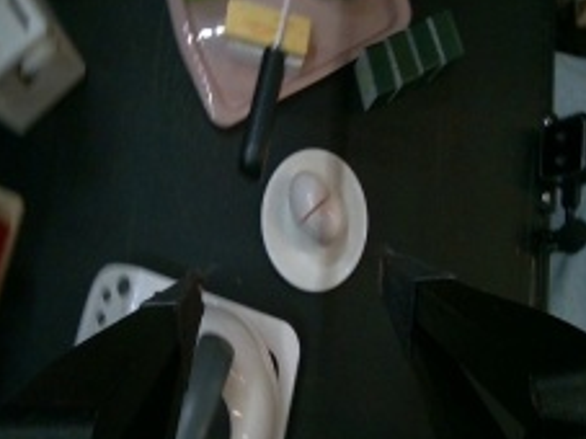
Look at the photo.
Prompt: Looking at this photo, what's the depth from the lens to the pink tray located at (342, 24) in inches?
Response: 18.0 in

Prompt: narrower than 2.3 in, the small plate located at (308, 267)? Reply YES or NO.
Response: NO

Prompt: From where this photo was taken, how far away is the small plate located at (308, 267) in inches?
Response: 16.6 in

